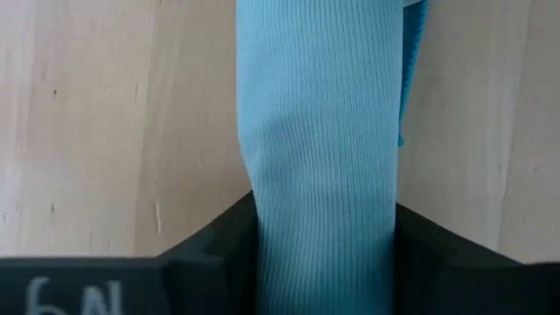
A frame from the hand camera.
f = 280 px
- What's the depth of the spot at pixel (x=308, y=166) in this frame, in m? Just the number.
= 0.078
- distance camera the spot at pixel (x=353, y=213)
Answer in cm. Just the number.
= 7.6
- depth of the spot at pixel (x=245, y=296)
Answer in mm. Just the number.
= 73
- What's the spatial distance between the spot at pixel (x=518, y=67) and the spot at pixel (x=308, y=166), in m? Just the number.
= 0.096
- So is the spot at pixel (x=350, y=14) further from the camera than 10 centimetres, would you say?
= no
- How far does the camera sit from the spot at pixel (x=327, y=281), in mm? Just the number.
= 75
